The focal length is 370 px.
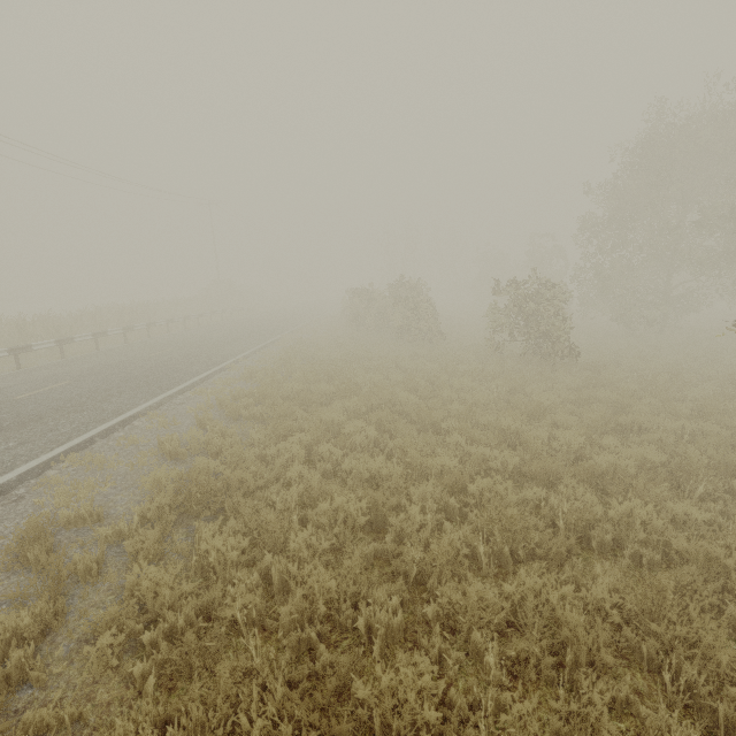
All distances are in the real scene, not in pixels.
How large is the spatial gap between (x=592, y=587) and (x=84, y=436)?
369 inches

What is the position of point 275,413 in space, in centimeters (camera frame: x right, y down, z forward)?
(-220, 108, 876)

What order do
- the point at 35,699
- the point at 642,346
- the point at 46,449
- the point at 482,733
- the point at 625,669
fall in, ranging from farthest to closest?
the point at 642,346 → the point at 46,449 → the point at 625,669 → the point at 35,699 → the point at 482,733

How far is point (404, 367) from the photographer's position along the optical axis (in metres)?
14.3

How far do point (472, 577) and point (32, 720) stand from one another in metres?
4.03

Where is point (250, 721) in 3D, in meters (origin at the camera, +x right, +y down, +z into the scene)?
(-0.94, 2.82, 2.94)

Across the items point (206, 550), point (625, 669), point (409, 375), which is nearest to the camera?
point (625, 669)

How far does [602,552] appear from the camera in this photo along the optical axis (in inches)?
195

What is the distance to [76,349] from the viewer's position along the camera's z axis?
1855 centimetres

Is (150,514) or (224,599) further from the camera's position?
(150,514)

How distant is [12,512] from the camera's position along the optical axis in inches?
219

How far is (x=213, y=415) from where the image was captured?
9500 millimetres

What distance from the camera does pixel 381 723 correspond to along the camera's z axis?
2.88 metres

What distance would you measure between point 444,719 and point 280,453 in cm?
493

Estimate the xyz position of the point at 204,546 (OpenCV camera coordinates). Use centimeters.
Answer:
(-190, 207, 427)

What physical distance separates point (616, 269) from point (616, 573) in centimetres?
2047

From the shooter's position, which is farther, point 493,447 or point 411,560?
point 493,447

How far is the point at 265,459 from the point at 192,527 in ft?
6.76

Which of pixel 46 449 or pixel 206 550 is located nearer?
pixel 206 550

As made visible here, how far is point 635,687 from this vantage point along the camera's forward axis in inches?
131

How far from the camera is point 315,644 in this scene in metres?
3.62
